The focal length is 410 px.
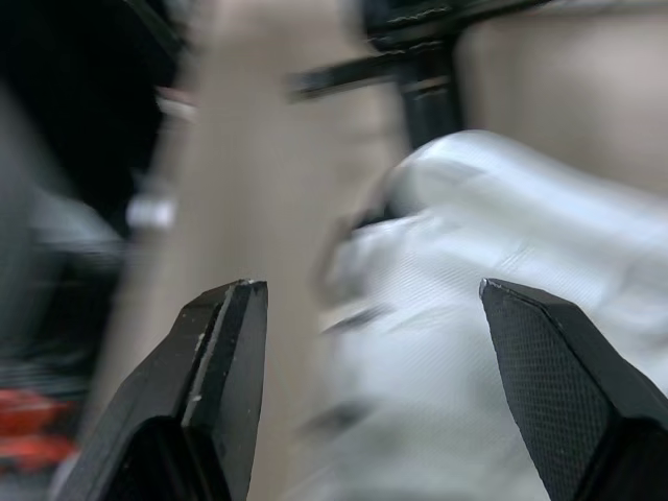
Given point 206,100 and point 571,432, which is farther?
point 206,100

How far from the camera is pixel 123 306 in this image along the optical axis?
0.20m

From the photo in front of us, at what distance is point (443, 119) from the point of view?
15.4 centimetres

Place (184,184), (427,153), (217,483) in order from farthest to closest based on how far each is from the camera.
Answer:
(184,184)
(427,153)
(217,483)

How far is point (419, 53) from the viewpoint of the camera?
0.15 m

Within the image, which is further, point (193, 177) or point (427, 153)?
point (193, 177)

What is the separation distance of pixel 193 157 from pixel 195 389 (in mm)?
193

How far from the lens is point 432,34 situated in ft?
0.48

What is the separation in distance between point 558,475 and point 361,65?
15.8 centimetres

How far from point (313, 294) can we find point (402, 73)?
0.311 ft

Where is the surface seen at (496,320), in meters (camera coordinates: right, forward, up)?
(0.039, 0.098, -0.016)

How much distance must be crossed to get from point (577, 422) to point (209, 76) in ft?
0.88

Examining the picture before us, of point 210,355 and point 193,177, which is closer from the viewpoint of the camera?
point 210,355

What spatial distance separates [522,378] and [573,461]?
1.9cm

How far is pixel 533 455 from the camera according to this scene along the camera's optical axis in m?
0.08

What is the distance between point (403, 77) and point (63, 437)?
21.6cm

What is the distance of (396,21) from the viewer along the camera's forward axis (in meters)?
0.14

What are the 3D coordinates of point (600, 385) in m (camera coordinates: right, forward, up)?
(0.041, 0.061, -0.020)

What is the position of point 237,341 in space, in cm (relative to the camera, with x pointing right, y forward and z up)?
(-1.7, 7.0, -1.5)

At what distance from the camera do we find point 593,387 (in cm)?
6.2

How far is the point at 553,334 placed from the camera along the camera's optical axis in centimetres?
7.2

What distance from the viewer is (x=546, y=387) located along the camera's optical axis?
0.243ft

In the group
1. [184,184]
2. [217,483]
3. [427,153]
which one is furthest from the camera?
[184,184]
